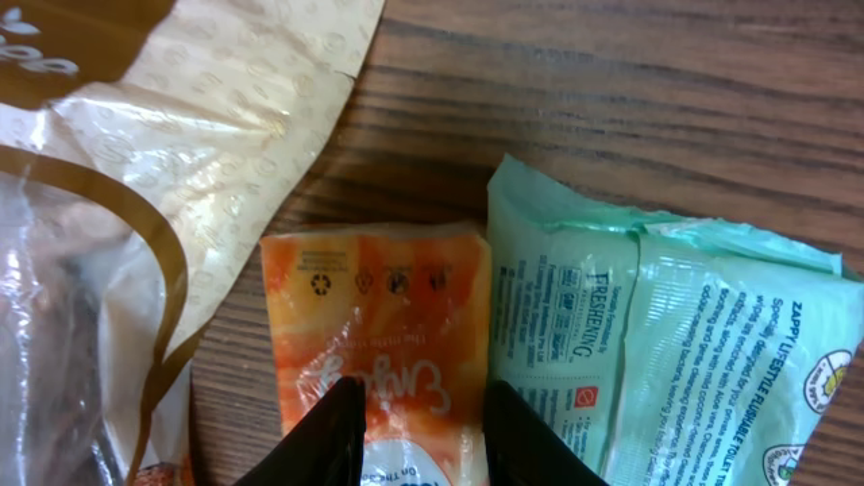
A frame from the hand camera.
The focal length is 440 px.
Which side would I find the teal packet on relative to my fingers, left or right? Answer in a sentence.
Answer: Horizontally, the teal packet is offset from the gripper to the right.
In this camera frame, is the teal packet above or below where the gripper is pointing, i.e. should it move up or down? Answer in a sentence.
Answer: To aim directly at the teal packet, the end effector must shift, in its own camera frame, up.
